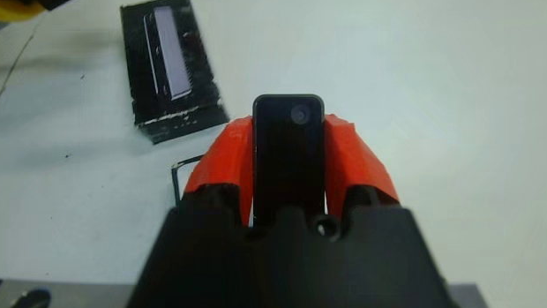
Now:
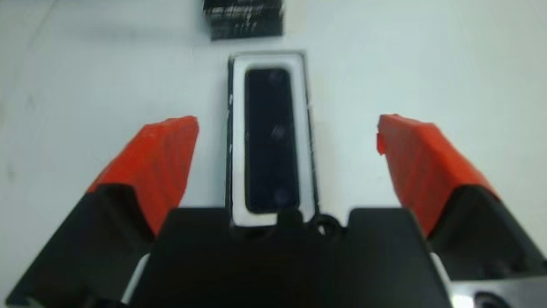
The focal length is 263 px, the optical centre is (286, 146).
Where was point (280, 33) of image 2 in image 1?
[224, 122]
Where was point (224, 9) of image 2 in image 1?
[157, 119]
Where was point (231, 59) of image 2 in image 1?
[175, 170]
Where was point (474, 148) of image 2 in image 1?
[438, 195]
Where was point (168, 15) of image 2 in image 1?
[102, 126]
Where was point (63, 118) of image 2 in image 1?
[7, 272]
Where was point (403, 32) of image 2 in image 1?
[343, 90]
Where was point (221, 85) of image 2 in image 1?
[171, 191]
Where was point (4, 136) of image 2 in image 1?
out of view
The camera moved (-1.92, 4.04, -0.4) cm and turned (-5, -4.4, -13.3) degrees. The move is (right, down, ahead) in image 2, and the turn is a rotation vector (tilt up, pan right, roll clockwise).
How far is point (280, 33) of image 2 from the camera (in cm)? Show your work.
Same point in image 1: (224, 122)
Lens distortion: small
Without the rotation = (224, 122) rotated by (5, 4.4, 13.3) degrees = (254, 88)
Shift in y = 88 - 33 = 55 px
Pixels from centre = 88 - 146 = -58 px
Depth = (focal length * move down - pixels from centre * move ahead) / shift = (263 * 4.04 - (-58) * (-0.4)) / 55 = (1062.52 - 23.2) / 55 = 1039.32 / 55 = 18.9 cm
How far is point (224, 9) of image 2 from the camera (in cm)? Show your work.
Same point in image 1: (157, 119)
Lens distortion: small
Without the rotation = (157, 119) rotated by (5, 4.4, 13.3) degrees = (191, 71)
Shift in y = 71 - 9 = 62 px
Pixels from centre = 71 - 146 = -75 px
Depth = (focal length * move down - pixels from centre * move ahead) / shift = (263 * 4.04 - (-75) * (-0.4)) / 62 = (1062.52 - 30) / 62 = 1032.52 / 62 = 16.7 cm
